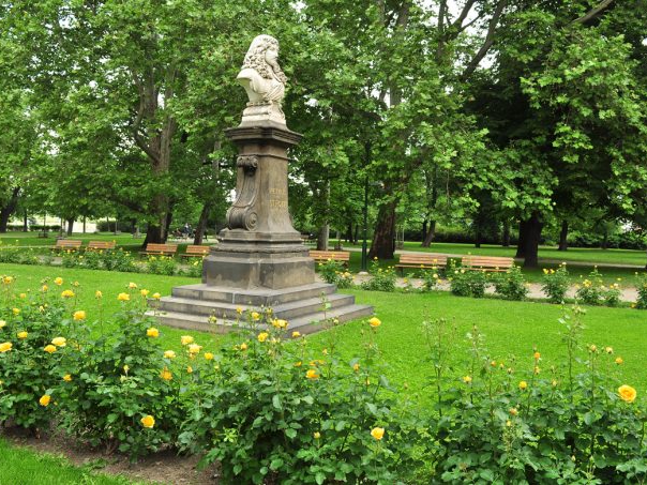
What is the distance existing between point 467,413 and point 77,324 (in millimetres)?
3276

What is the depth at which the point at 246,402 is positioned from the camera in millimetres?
3138

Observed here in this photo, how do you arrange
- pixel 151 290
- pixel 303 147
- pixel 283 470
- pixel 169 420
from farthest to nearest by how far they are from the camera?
pixel 303 147
pixel 151 290
pixel 169 420
pixel 283 470

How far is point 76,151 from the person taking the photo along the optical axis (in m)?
21.7

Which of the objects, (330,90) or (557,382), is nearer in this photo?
(557,382)

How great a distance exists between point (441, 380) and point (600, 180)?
61.1 feet

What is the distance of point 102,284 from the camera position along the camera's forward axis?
13452 mm

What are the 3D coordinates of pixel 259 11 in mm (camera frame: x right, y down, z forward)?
(-2423, -8813, 19834)

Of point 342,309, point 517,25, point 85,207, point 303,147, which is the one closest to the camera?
point 342,309

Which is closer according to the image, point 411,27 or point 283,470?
point 283,470

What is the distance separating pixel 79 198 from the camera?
75.8 feet

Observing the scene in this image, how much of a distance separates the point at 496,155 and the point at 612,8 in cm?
828

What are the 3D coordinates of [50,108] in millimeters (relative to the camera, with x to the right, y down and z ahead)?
(-11582, -5692, 22265)

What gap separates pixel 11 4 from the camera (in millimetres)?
23141

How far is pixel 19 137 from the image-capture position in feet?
74.8

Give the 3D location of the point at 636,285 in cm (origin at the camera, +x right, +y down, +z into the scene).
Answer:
(817, 112, 1343)

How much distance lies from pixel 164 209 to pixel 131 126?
4.09 m

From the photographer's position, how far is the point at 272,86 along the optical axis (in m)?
10.2

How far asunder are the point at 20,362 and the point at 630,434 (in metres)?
4.16

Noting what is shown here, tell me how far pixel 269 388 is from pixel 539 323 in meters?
7.97

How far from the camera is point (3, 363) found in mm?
3948

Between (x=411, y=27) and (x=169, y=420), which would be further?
(x=411, y=27)

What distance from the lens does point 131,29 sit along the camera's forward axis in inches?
802
